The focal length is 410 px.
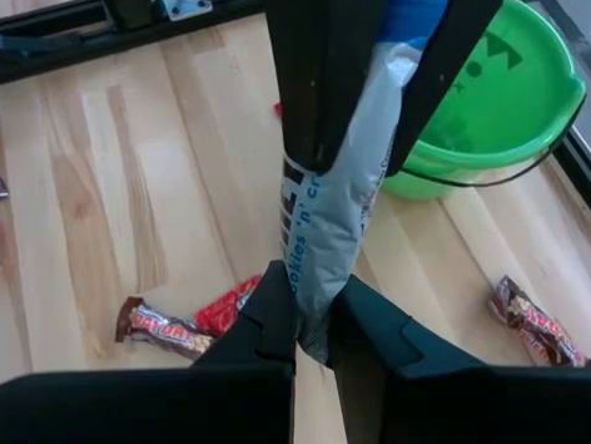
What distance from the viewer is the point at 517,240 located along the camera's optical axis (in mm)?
392

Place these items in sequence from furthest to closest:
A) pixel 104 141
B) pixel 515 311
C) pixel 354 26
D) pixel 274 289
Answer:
pixel 104 141, pixel 515 311, pixel 274 289, pixel 354 26

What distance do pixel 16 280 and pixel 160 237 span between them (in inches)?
5.30

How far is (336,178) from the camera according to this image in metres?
0.08

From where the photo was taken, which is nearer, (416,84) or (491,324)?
(416,84)

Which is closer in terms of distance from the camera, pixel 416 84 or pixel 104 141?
pixel 416 84

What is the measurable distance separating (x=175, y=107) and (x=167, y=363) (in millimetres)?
262

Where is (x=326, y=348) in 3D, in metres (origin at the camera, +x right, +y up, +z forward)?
(0.007, -0.030, 0.096)

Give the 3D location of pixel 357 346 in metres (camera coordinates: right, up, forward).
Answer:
(0.011, -0.023, 0.076)

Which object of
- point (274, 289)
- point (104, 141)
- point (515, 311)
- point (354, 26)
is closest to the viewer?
point (354, 26)

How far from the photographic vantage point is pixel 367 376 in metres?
0.07

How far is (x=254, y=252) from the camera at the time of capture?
381mm

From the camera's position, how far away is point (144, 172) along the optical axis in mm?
407

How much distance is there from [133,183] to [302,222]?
0.36 metres

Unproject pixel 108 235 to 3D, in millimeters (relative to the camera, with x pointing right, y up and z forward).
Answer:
(-178, -12, 383)

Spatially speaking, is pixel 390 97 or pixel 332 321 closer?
pixel 390 97

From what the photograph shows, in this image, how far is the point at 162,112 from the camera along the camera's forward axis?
0.43 meters

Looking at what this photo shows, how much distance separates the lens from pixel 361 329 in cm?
7.4

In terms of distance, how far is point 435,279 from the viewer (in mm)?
376

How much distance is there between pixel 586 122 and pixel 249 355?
69.66 inches

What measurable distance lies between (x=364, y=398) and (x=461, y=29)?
6.7 centimetres

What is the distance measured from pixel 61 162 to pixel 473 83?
41.2 centimetres

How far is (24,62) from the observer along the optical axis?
427mm
